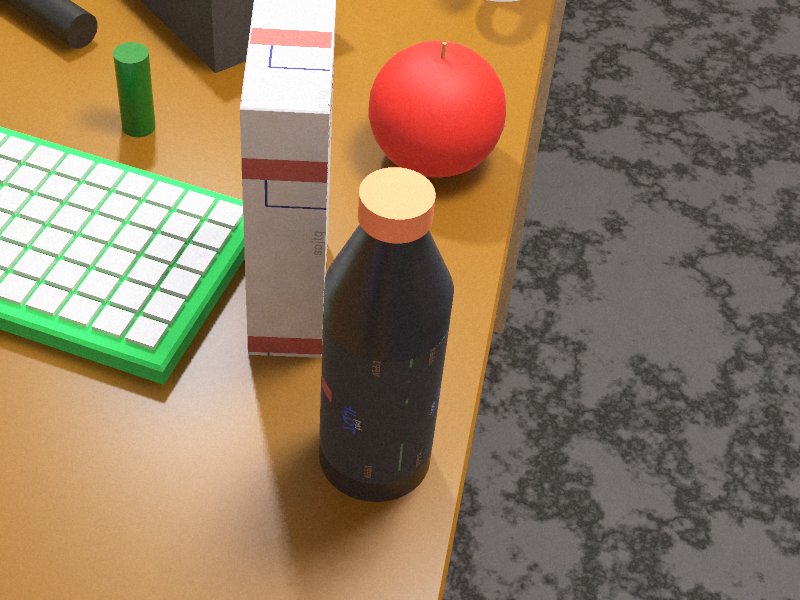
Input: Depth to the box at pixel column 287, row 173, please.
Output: 57.7 centimeters.
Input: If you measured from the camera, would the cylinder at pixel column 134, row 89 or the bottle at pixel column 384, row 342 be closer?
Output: The bottle.
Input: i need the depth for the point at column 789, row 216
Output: 199.2 centimeters.
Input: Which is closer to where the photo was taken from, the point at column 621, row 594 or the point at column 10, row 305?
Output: The point at column 10, row 305.
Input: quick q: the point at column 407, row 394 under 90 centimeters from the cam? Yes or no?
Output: Yes.
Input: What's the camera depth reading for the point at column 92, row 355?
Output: 65.6 centimeters.
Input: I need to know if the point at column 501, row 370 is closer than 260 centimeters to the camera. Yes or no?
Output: Yes.
